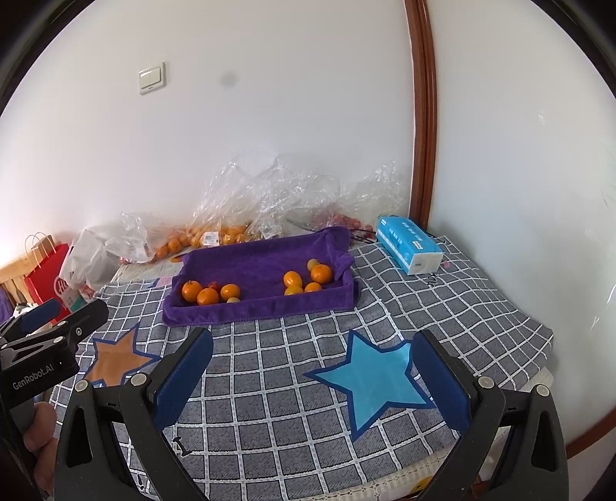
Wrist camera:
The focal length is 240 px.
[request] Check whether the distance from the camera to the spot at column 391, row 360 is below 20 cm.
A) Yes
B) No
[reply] B
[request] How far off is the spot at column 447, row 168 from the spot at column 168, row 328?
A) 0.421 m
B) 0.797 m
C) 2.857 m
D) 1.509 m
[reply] B
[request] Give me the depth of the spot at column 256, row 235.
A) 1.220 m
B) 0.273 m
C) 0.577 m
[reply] C
